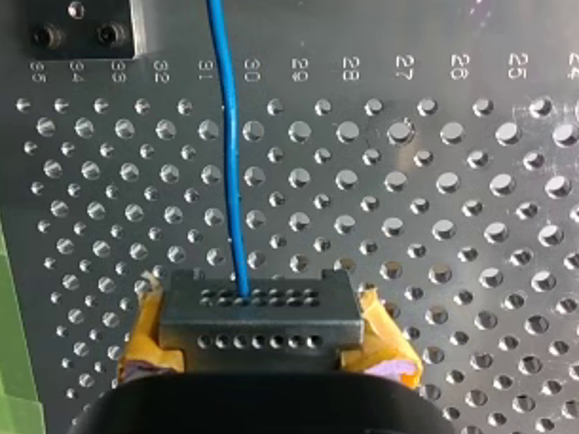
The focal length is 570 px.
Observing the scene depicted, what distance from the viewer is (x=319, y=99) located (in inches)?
9.22

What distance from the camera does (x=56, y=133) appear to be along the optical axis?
26.2 centimetres

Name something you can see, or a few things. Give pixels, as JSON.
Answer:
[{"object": "blue cable", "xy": [228, 131]}]

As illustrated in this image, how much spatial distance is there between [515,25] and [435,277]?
0.104 metres

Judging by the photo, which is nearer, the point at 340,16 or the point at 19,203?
the point at 340,16

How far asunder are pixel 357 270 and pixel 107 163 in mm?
125

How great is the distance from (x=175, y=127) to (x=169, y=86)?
18mm

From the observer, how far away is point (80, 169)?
0.873 feet

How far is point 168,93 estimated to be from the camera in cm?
24.6

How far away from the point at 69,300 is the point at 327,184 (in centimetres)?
15.1

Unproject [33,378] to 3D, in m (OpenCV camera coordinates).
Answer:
(-0.147, 0.092, 0.317)

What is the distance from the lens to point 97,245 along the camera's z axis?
0.915ft

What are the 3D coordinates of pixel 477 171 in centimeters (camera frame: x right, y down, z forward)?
(7.4, -1.8, 23.2)

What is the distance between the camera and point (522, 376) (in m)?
0.257

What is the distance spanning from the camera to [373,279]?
10.08 inches

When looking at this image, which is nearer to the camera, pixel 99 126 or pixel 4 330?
pixel 99 126

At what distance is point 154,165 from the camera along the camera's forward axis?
25.8 cm

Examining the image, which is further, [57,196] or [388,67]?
[57,196]
